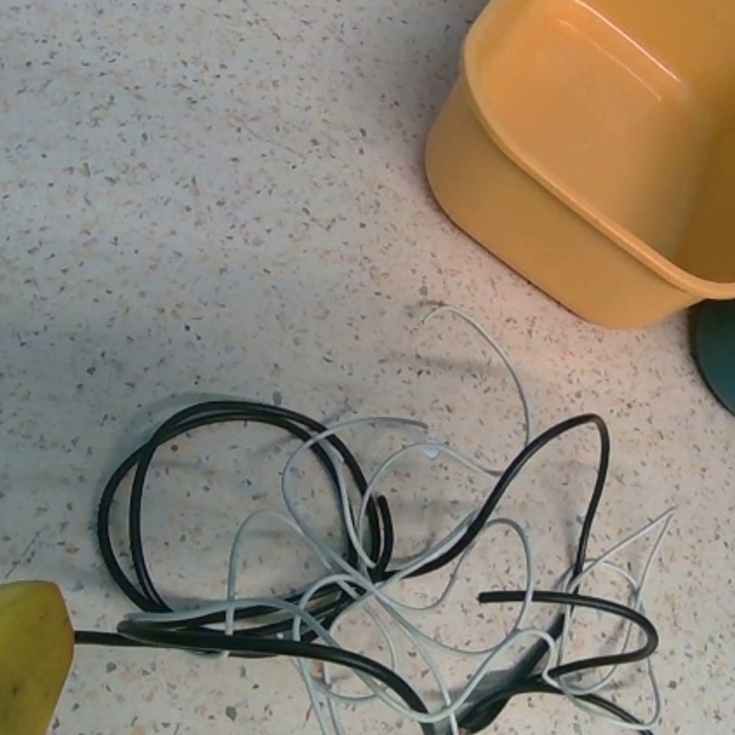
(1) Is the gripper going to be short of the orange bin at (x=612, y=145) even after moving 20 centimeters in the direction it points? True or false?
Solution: true
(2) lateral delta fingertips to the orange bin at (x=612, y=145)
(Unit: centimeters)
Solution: 11.7 centimeters to the right
